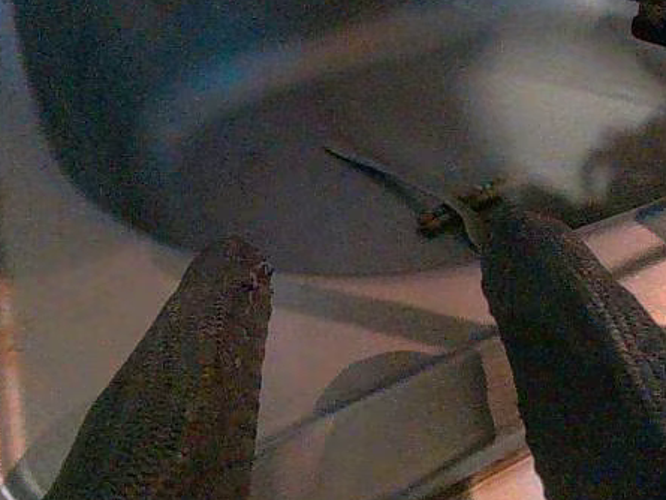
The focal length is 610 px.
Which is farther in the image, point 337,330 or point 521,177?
point 521,177

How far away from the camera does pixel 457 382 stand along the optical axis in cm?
11.2

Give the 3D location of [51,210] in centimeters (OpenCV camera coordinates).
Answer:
(-7.5, -1.0, 15.8)

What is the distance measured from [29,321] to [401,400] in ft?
0.28

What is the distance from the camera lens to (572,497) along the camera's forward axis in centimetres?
7.4

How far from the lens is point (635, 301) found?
2.94 inches

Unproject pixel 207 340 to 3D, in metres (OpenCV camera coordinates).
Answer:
(-0.016, 0.011, 0.074)

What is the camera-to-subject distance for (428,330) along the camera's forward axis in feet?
0.40

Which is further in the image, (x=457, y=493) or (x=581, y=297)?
(x=457, y=493)

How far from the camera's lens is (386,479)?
105 millimetres

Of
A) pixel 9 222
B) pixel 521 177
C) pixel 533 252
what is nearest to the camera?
pixel 533 252

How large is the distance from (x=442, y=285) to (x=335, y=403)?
3.4 cm

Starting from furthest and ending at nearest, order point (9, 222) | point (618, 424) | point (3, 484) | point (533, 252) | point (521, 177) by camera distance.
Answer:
point (521, 177) → point (9, 222) → point (3, 484) → point (533, 252) → point (618, 424)

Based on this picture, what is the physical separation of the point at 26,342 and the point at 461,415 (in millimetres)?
93

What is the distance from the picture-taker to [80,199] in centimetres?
16.1

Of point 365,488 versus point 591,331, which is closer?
point 591,331

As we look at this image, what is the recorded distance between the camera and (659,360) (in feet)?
0.22

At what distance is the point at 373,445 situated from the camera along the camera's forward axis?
107mm

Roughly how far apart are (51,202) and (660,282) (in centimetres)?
15.1

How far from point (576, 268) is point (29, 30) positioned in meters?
0.24

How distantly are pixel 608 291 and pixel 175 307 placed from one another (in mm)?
56

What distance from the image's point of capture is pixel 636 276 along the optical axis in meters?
0.13

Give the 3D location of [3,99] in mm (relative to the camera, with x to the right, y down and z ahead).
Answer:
(-110, -50, 197)
